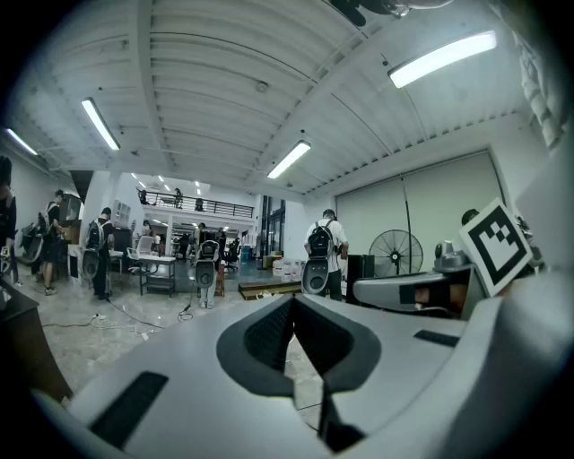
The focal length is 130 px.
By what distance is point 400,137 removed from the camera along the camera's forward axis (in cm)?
155.6

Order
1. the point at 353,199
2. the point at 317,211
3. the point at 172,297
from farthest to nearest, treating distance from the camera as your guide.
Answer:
the point at 317,211
the point at 353,199
the point at 172,297

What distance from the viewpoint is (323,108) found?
135.6 cm

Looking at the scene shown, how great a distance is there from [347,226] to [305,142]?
224.2 cm

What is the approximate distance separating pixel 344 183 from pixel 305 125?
1785 mm

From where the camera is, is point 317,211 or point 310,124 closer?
point 310,124

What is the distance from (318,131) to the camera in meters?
1.76

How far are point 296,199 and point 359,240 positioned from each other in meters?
2.27

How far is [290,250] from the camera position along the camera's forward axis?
15.914 ft

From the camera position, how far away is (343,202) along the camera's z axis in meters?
3.32

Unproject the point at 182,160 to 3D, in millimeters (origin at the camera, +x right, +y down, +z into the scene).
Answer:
(-2311, -1477, 2315)

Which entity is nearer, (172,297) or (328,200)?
(172,297)

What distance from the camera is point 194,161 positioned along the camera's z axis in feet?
7.91

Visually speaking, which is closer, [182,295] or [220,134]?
[220,134]

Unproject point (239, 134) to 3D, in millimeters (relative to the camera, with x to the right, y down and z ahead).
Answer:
(-773, -1496, 1813)

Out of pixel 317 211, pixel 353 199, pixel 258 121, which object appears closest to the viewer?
pixel 258 121

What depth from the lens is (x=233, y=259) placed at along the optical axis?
4.27 meters

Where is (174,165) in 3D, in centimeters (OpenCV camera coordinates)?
(-263.6, -146.2, 240.2)

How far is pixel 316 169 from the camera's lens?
285.3 cm

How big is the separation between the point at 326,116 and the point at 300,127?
1.356 feet

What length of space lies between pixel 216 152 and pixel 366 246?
3613mm

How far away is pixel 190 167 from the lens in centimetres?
258.0

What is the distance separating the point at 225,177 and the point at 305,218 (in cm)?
260.4
